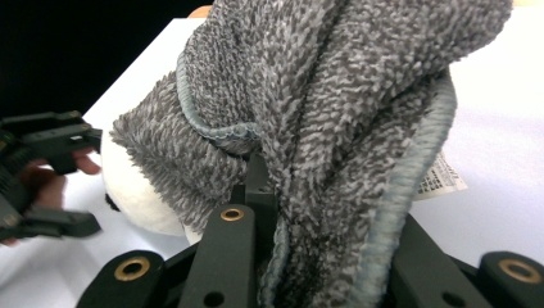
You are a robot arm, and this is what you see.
The distance between the lens and the spot at (479, 112) is 210 millimetres.
Along the camera's viewing axis, the grey towel @ (334, 109) is 67 millimetres out.
The spot at (350, 253) and the grey towel @ (334, 109) sit about 34 millimetres from each other.
Seen from the camera, the spot at (350, 253) lies at a depth of 63 millimetres.
The estimated distance from the spot at (180, 103) to the spot at (152, 141) is 19 millimetres.
Along the camera's viewing axis, the spot at (152, 141) is 106 millimetres out.
Seen from the camera, the spot at (180, 103) lies at a depth of 104 millimetres.
